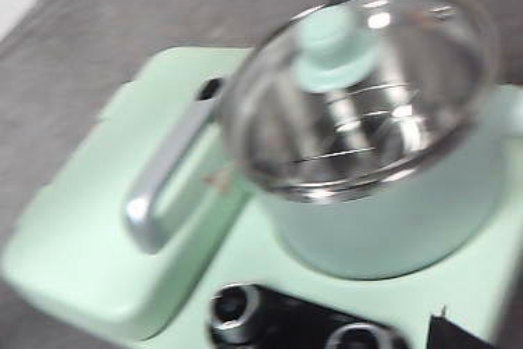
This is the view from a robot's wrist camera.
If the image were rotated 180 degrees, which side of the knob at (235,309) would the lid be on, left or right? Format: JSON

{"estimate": "left"}

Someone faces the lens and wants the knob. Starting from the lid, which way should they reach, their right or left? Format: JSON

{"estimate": "right"}

